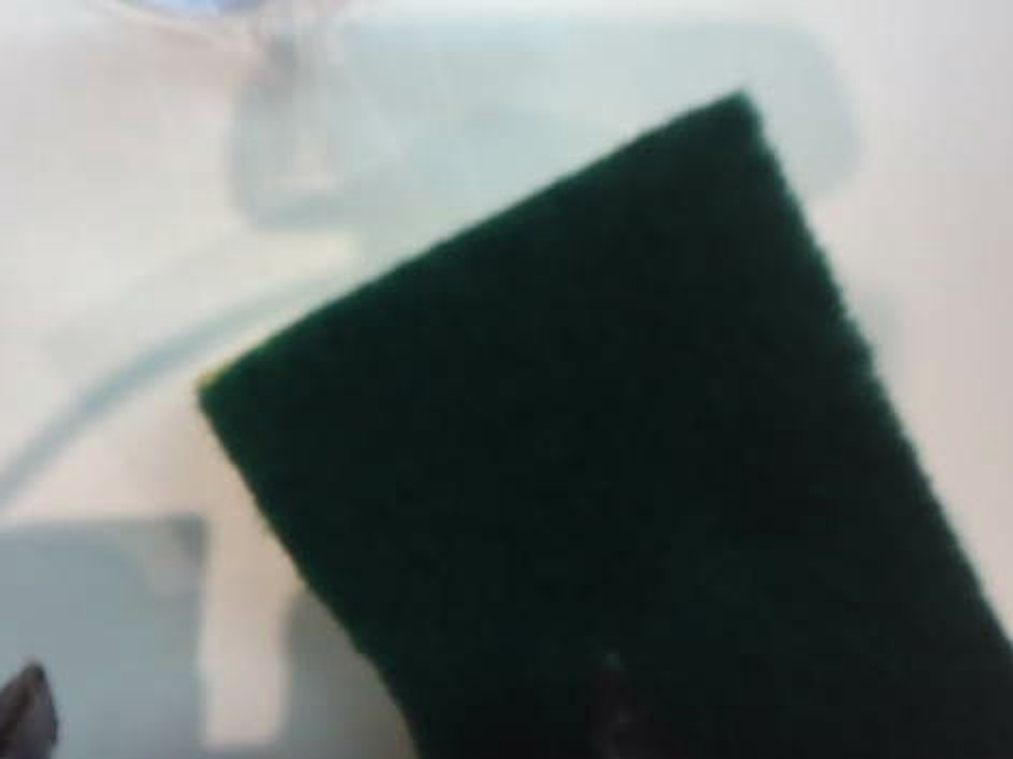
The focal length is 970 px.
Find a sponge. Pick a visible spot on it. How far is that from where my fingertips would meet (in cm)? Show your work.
Where the fingertips would meet: pixel (318, 703), depth: about 9.5 cm
Sponge: pixel (598, 439), depth: about 10.5 cm
Forward = object depth - fingertip depth = 10.5 - 9.5 = 1.0 cm
Right of the fingertips: about 2.9 cm
Down from the fingertips: about -2.4 cm
Straight-line distance = sqrt(forward^2 + right^2 + down^2) = sqrt(1.0^2 + 2.9^2 + (-2.4)^2) = 3.9 cm
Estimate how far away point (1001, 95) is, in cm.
14.0
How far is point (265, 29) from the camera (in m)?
0.131
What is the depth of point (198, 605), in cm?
12.7
